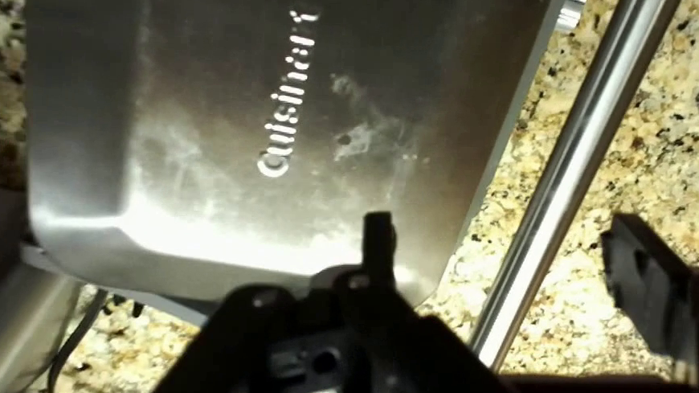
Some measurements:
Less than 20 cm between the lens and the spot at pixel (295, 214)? No
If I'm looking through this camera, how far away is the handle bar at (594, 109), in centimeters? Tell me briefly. It's roughly 23.6 cm from the lens.
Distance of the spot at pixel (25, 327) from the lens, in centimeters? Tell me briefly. Depth: 36.1 cm.
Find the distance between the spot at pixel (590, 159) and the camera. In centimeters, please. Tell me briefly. Roughly 24.5 cm.
